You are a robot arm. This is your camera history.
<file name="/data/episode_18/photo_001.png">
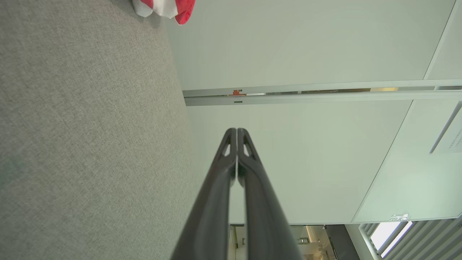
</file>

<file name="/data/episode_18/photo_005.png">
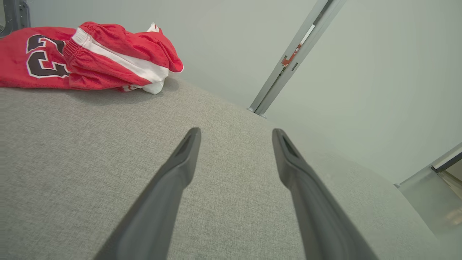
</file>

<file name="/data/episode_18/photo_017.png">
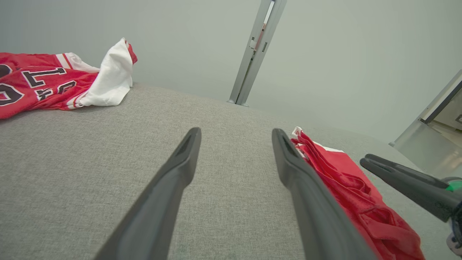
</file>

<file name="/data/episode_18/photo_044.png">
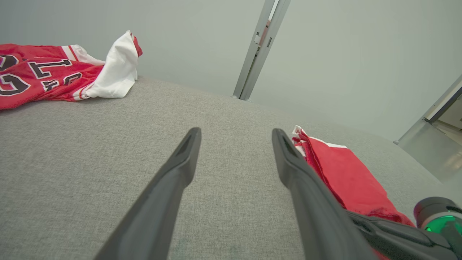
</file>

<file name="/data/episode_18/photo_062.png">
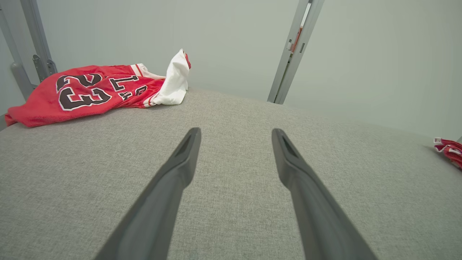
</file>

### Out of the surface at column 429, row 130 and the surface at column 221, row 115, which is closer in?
the surface at column 221, row 115

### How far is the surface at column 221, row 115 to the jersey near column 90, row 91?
around 234 millimetres

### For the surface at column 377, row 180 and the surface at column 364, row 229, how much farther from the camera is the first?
around 71 millimetres

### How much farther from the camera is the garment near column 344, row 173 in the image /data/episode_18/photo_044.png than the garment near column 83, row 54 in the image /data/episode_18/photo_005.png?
39 millimetres

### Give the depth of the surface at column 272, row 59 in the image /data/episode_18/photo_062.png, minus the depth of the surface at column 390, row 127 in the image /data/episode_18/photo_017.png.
-248 millimetres

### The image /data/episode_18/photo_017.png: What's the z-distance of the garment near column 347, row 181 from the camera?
around 236 millimetres

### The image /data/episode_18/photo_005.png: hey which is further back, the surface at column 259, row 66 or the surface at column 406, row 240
the surface at column 259, row 66

